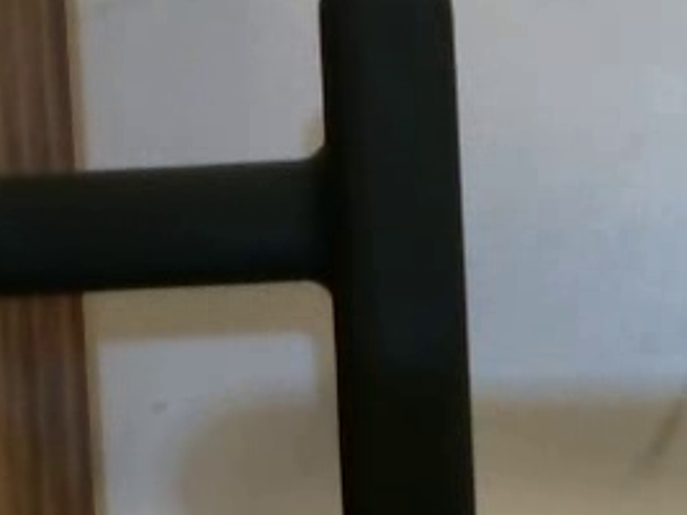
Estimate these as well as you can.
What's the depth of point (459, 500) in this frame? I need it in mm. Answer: 157mm.
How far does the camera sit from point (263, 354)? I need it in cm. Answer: 24cm.
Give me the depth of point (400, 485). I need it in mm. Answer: 156mm.
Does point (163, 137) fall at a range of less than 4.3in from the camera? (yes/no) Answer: No.
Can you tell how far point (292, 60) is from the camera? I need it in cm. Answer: 24cm.
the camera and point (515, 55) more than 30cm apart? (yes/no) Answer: No.
